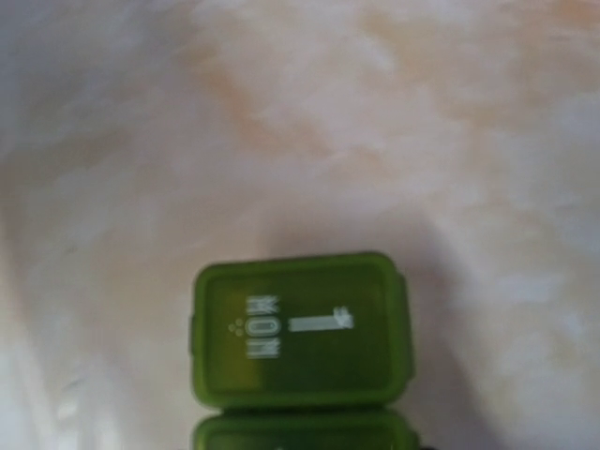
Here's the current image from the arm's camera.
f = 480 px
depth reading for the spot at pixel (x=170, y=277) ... 12.1 cm
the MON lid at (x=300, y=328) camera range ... 8.7 cm
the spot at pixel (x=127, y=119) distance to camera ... 14.1 cm
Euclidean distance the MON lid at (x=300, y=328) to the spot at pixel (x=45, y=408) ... 7.8 cm
